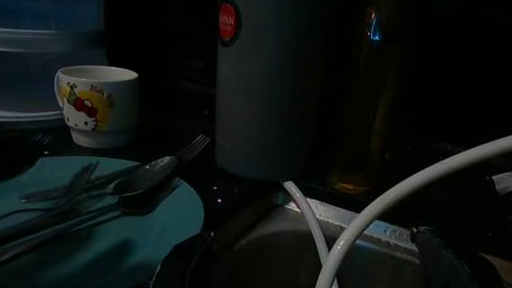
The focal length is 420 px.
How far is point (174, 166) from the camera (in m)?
0.377
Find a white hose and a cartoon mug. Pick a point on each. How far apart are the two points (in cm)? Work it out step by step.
White hose: pixel (360, 223), depth ≈ 28.4 cm
Cartoon mug: pixel (97, 95), depth ≈ 44.2 cm
Gap across the image ≈ 28.0 cm
Depth gap = 44.2 - 28.4 = 15.8 cm
Distance = √(gap across the image² + depth gap²) = √(28.0² + 15.8²) = 32.2 cm
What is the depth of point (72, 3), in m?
0.533
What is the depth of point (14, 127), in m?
0.491
